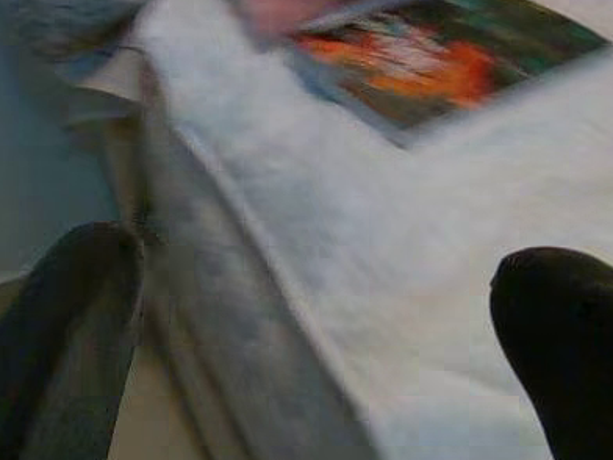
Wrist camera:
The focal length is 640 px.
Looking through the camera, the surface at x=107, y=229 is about ten centimetres away.
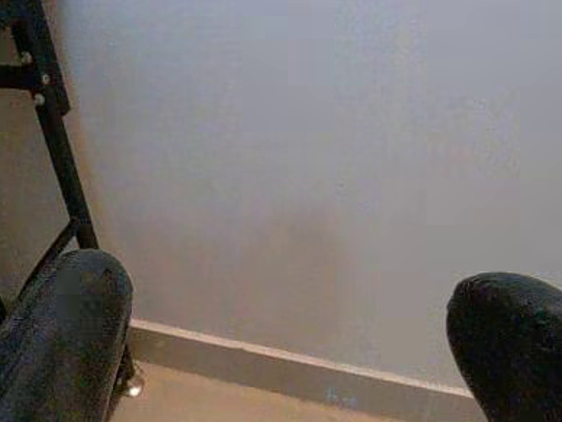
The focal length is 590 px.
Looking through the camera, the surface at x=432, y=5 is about fifty-three centimetres away.
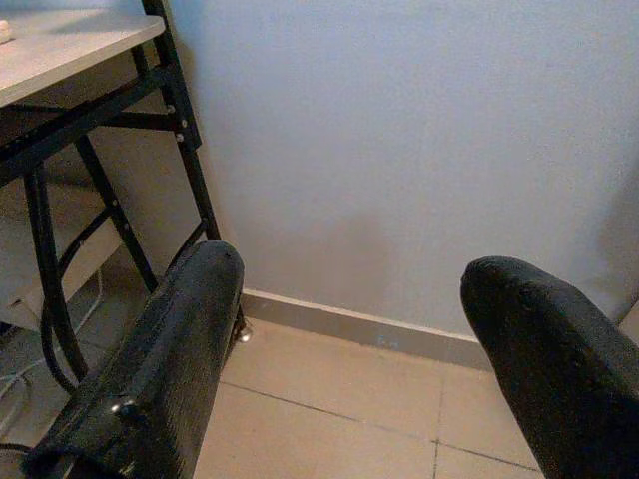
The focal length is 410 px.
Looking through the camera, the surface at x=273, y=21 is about fifty-three centimetres away.
